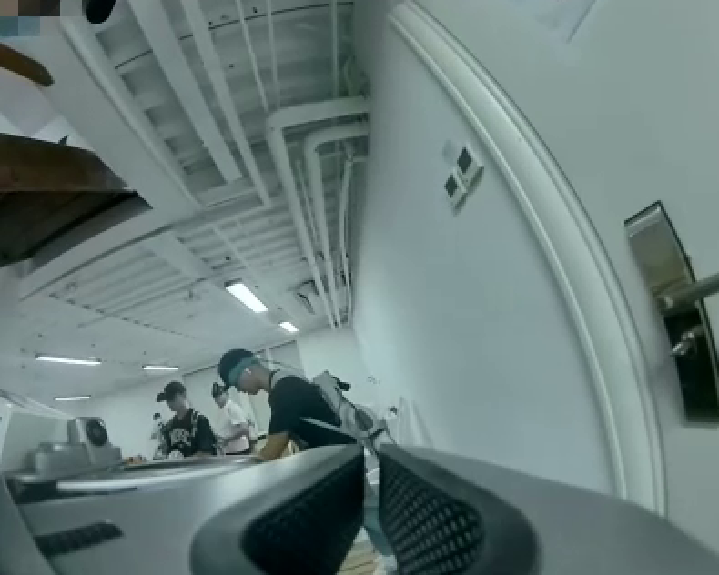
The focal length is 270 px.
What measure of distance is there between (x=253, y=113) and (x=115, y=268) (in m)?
1.812

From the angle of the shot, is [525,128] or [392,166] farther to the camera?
[392,166]

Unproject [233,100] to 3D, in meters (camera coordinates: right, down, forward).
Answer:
(-0.676, -1.013, 1.281)

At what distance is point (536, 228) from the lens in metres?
0.495

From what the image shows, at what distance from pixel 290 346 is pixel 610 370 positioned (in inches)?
151.89

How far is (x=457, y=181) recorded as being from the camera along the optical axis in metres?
0.757

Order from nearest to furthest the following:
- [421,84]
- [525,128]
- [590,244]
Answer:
[590,244], [525,128], [421,84]

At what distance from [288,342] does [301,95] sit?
127.28 inches

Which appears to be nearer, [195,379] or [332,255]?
[332,255]

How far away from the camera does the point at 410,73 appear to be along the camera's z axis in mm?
796

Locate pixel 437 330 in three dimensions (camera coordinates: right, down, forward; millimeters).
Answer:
(371, 201, 1259)

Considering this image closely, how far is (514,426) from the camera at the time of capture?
2.540 feet

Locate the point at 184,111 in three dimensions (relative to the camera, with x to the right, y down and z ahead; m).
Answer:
(-0.933, -0.953, 1.220)

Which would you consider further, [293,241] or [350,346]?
[350,346]

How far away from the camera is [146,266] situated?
7.026 ft

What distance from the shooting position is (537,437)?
2.141ft

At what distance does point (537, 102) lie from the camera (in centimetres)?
41.0

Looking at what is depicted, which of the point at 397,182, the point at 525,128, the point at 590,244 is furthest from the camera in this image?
the point at 397,182

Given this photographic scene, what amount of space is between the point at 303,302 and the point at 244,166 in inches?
83.22

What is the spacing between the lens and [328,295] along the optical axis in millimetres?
3347

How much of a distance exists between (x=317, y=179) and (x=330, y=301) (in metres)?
1.983

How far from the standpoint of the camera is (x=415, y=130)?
2.971ft

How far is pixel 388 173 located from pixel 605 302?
112.4 cm
